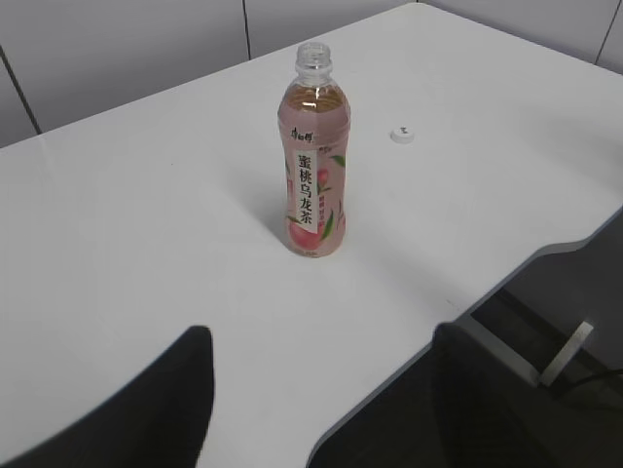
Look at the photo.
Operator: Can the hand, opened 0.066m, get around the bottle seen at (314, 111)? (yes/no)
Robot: yes
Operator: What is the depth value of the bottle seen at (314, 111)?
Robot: 38.3cm
